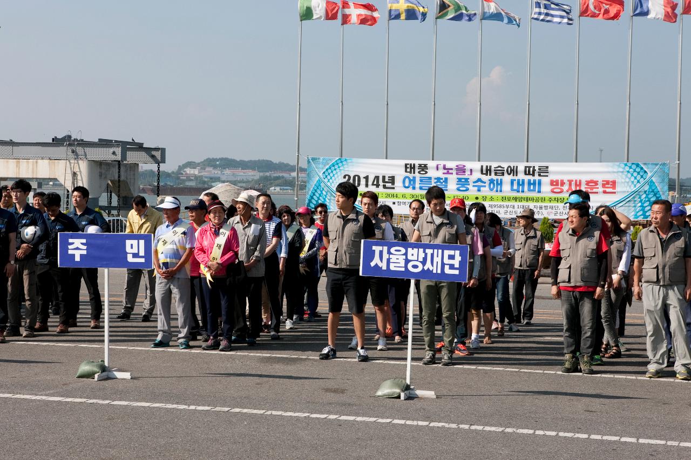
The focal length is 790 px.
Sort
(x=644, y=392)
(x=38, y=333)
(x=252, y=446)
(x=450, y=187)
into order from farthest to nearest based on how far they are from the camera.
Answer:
(x=450, y=187) → (x=38, y=333) → (x=644, y=392) → (x=252, y=446)

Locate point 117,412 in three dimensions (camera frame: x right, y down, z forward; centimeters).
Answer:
(-185, 149, 643)

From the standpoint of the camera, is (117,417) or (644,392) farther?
(644,392)

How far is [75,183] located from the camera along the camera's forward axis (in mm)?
40844

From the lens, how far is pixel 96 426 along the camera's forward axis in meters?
6.00

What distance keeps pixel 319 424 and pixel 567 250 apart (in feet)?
12.7

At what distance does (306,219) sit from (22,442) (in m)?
7.37

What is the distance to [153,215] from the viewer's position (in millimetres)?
12680

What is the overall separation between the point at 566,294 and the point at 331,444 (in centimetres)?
406

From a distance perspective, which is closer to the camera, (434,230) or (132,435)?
(132,435)

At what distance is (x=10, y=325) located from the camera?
1048 centimetres

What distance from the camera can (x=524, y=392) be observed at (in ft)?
25.0

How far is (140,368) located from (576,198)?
16.7 feet

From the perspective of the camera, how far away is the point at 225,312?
9812 mm

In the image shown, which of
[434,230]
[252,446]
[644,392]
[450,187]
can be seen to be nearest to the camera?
[252,446]

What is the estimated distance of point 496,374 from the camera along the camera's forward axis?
336 inches

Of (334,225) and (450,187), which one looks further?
(450,187)

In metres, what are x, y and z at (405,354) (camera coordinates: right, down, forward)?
(0.74, 1.53, 9.70)

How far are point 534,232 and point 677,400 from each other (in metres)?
5.82

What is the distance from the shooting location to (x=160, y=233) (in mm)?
9867

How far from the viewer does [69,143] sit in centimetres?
4078

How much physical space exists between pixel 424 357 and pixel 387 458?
14.0 ft

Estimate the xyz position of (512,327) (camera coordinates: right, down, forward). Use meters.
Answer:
(2.56, 1.50, 12.12)
